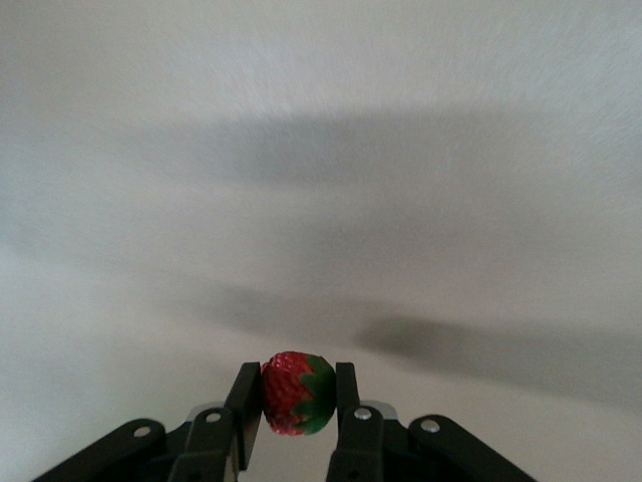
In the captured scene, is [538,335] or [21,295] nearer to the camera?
[538,335]

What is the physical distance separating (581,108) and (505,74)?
0.03m

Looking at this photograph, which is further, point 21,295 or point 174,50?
point 21,295

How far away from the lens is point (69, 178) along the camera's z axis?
0.26 metres

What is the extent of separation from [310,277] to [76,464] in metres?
0.13

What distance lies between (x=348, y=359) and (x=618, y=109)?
166 millimetres

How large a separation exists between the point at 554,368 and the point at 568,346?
0.01 meters

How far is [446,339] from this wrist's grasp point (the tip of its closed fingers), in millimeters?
78

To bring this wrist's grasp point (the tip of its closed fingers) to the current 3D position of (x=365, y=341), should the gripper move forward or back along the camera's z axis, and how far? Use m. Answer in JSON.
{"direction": "forward", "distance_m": 0.046}

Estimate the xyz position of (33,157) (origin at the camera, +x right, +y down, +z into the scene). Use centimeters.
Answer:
(-20.3, -6.0, 26.9)

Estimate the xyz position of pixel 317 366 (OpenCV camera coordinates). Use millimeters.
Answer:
(-2, 47, 149)

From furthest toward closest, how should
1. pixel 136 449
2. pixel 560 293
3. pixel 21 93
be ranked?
pixel 21 93 → pixel 560 293 → pixel 136 449

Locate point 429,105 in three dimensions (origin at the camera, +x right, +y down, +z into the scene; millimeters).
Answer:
(45, -58, 164)

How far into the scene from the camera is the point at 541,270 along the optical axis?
16.6cm

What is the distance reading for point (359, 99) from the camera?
174mm

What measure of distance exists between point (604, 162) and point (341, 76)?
0.367 feet

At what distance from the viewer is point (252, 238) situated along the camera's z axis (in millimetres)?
218

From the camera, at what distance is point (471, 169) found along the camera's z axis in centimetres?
16.5

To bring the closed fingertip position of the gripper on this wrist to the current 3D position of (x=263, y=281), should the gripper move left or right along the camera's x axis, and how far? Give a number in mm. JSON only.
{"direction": "left", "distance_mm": 24}

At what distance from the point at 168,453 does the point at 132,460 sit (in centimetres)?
1.1

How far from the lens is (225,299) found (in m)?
0.24

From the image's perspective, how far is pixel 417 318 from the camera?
0.19m

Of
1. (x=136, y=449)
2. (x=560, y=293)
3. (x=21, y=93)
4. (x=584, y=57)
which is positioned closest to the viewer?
(x=136, y=449)

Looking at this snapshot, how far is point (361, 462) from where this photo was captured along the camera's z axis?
0.09 meters

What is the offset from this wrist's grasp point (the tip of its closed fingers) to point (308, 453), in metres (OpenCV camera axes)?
(0.001, 0.073, 0.080)

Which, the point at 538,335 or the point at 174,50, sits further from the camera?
the point at 174,50

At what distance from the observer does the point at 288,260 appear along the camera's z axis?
21.4 cm
